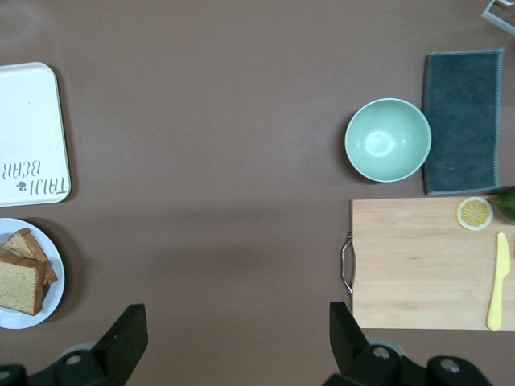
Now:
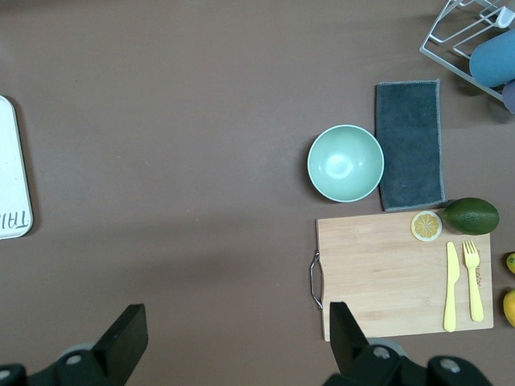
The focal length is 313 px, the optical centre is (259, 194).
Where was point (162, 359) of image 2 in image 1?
[187, 330]
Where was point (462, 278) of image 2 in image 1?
[512, 273]
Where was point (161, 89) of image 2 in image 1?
[196, 59]
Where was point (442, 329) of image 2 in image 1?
[485, 326]
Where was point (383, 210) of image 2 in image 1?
[426, 193]
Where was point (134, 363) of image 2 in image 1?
on the gripper
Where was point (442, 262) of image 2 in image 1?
[490, 254]
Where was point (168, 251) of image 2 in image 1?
[197, 224]
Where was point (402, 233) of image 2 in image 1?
[446, 220]
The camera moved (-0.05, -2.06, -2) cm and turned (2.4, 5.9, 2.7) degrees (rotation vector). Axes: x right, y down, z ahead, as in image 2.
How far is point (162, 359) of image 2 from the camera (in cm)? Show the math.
Same point in image 1: (187, 330)
Lens distortion: small
Without the rotation = (187, 330) rotated by (-2.4, -5.9, -2.7) degrees = (158, 354)
Parallax in y = 354 - 359 = -5 px, too small to triangulate
Estimated depth: about 59.5 cm
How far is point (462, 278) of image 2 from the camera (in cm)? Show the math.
Same point in image 1: (512, 273)
Lens distortion: small
Without the rotation = (512, 273) rotated by (-2.4, -5.9, -2.7) degrees = (468, 270)
Parallax in y = 270 - 278 = -8 px, too small to triangulate
Estimated depth: about 58.8 cm
